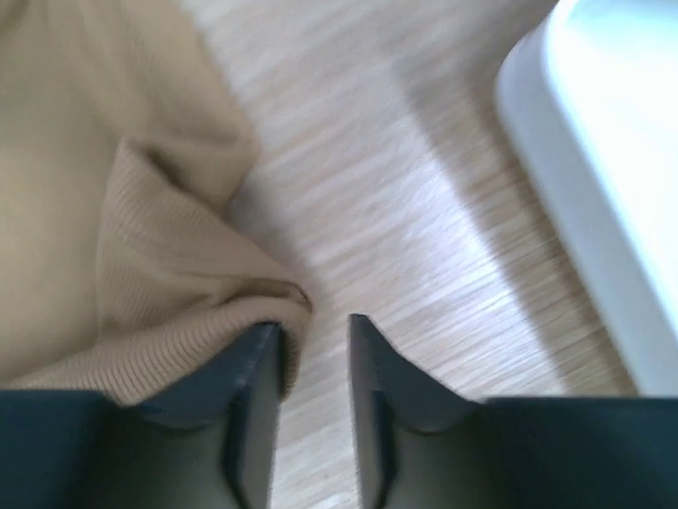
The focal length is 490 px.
> The point at <387, 200>: less than 10 centimeters from camera? Yes or no?
no
> Is the point at <271, 216> more remote from the camera than the point at <278, 328>? Yes or no?
yes
> Estimate the distance from the camera to the point at <477, 132>.
The point at <477, 132> appears at a camera distance of 17.2 centimeters.
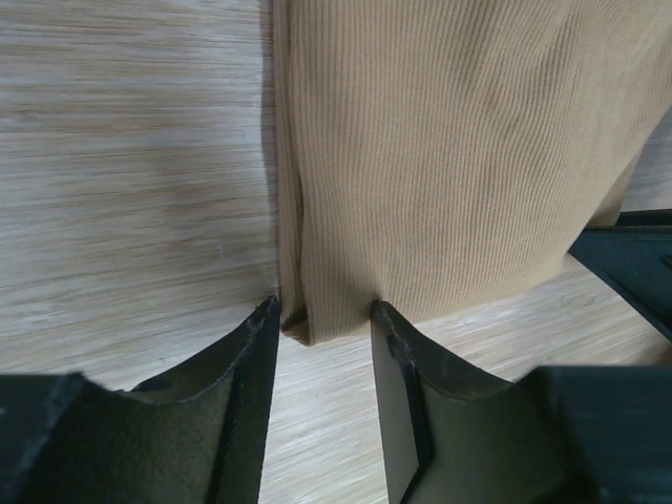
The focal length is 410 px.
> The point at <462, 320>: less than 40 centimeters from camera? Yes or no?
yes
> Is the point at <410, 97> more remote from the camera than the point at <355, 486>? Yes or no?
no
> Estimate the distance from the camera to the point at <36, 359>.
The point at <36, 359> appears at a camera distance of 12.1 centimeters.
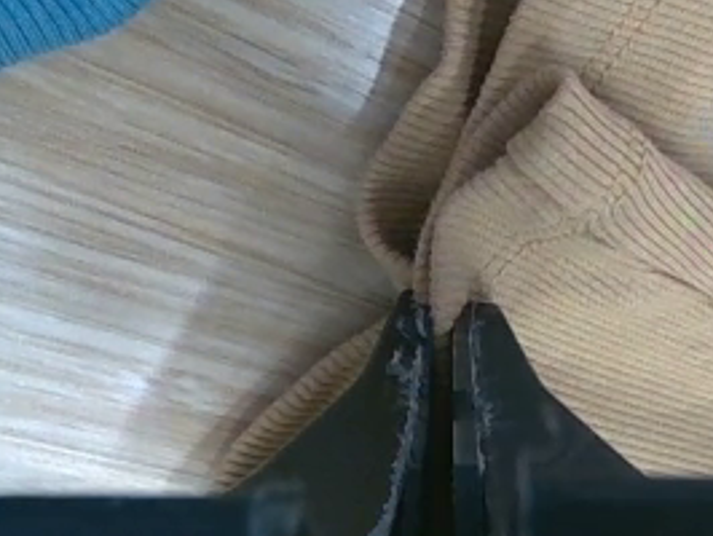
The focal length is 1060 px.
> The point at <438, 38>: less than 7.3 centimeters from camera? Yes or no?
no
> Is the point at <604, 347> more remote from the camera than the point at <325, 103>? Yes or no?
yes
> Estimate the distance from the camera to the point at <130, 422>.
The point at <130, 422> appears at a camera distance of 15.9 centimeters.
